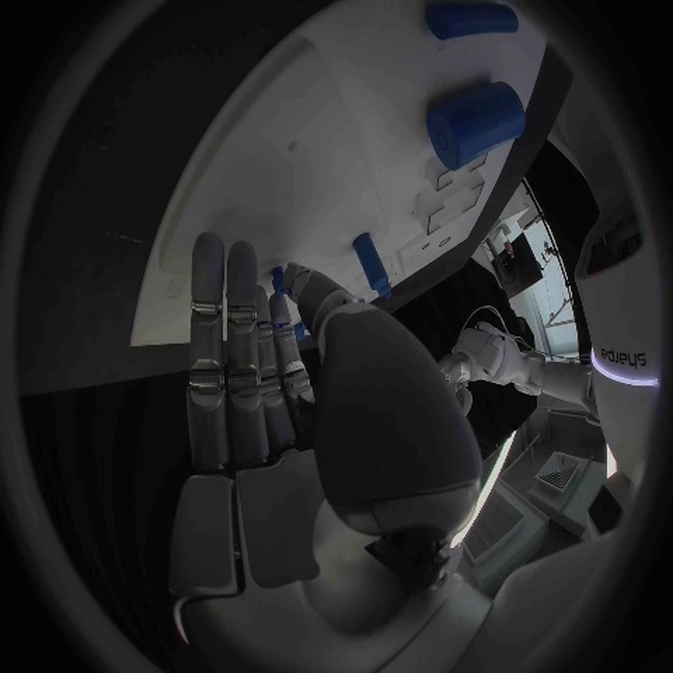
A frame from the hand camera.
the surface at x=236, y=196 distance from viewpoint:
0.071 metres.
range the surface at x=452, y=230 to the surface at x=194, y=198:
0.306 metres.
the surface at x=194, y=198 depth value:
0.063 metres.
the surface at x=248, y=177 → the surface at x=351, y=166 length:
0.053 metres.
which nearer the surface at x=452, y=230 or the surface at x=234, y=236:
The surface at x=234, y=236.
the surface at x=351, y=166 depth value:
0.086 metres.
